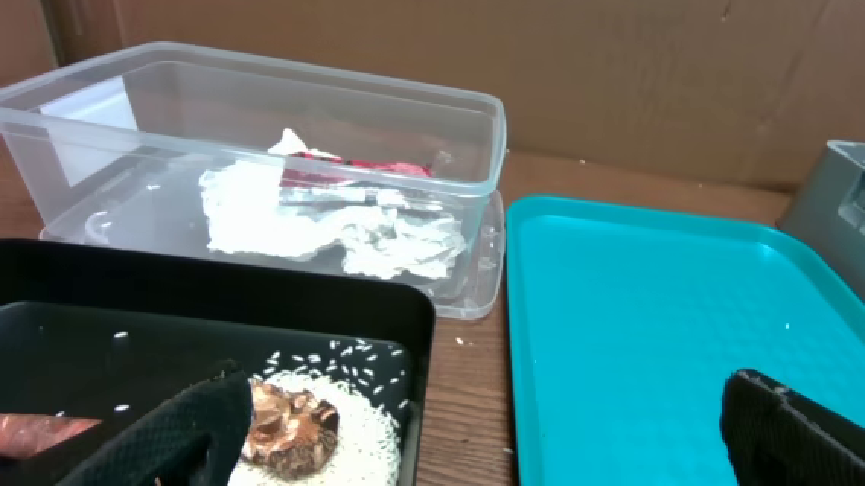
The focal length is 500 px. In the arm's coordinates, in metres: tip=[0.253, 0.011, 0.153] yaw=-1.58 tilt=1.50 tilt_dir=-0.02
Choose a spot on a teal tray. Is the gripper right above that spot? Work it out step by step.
Teal tray: pixel (664, 297)
Where the gripper would land: below the image
Error right in the image ≈ 0.171 m
Error up in the image ≈ 0.249 m
Image right, in the arm's axes = (cos(yaw), sin(yaw)) = (cos(-1.58), sin(-1.58)) = (-0.009, -1.000)
Image up, in the arm's axes = (-sin(yaw), cos(yaw)) = (1.000, -0.009)
Move = error right · image right + error up · image up = 0.171 · (-0.009, -1.000) + 0.249 · (1.000, -0.009) = (0.247, -0.173) m
Goal = tip + move = (0.253, 0.011) + (0.247, -0.173) = (0.500, -0.162) m
Length of the move = √(0.247² + (-0.173)²) = 0.302 m
Lined up (within 0.02 m)? 0.302 ≥ 0.02, so no
